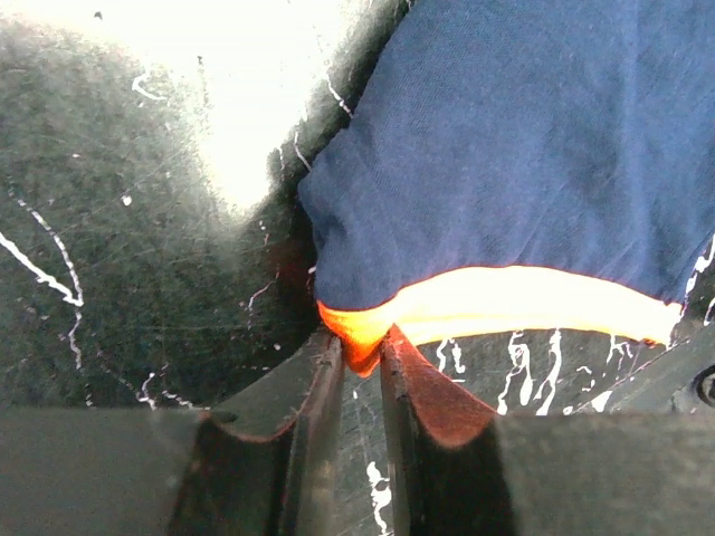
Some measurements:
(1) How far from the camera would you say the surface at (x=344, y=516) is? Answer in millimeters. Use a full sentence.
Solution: The distance between the lens and the surface at (x=344, y=516) is 184 mm.
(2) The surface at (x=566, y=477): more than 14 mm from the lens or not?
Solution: yep
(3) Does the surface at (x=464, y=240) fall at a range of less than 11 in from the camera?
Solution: yep
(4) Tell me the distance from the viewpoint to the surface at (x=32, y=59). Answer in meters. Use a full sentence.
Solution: From the viewpoint of this photo, the surface at (x=32, y=59) is 0.093 m away.
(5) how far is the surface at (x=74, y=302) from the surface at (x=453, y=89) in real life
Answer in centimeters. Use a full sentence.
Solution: Taking depth into account, the surface at (x=453, y=89) and the surface at (x=74, y=302) are 10.9 cm apart.
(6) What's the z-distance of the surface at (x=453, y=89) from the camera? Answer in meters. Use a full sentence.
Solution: Measured from the camera, the surface at (x=453, y=89) is 0.131 m away.
